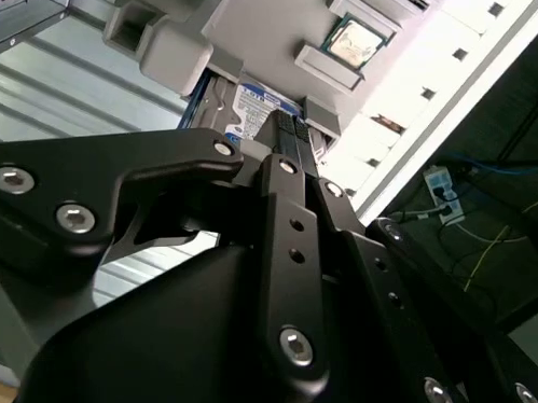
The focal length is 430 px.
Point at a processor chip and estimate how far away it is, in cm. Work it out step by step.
Position in the image: (354, 44)
Edge pixels: (335, 32), (374, 55)
Apparent span = sqrt((374 - 335)**2 + (55 - 32)**2) = 45 px
True span ~ 3.6 cm
Distance from the camera = focal length * true span / apparent span = 430 * 3.6 / 45 = 34.4 cm
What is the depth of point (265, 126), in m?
0.164
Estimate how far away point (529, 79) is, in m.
1.152
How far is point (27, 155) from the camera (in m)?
0.078
